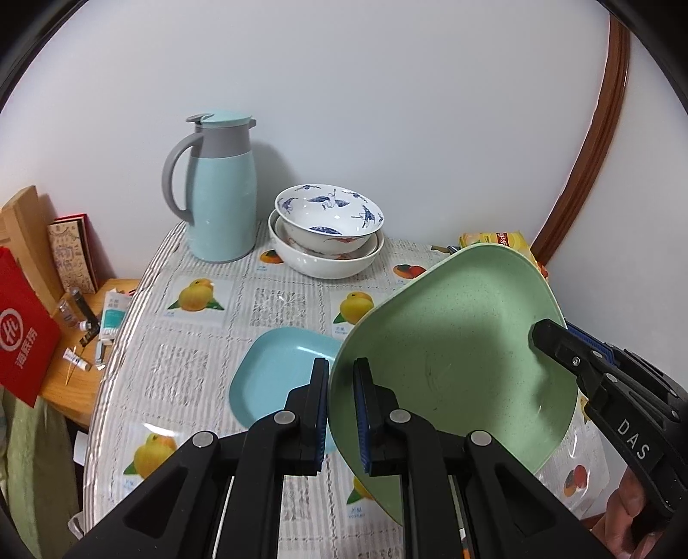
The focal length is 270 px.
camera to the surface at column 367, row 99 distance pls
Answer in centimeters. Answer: Depth: 36.5 cm.
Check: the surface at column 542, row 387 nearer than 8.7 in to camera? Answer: yes
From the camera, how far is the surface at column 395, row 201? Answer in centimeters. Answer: 52.6 cm from the camera.
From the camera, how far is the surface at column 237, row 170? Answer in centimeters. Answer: Depth: 32.3 cm.
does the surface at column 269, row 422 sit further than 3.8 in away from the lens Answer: no
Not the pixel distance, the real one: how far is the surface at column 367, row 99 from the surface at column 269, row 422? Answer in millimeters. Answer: My estimate is 490 mm.
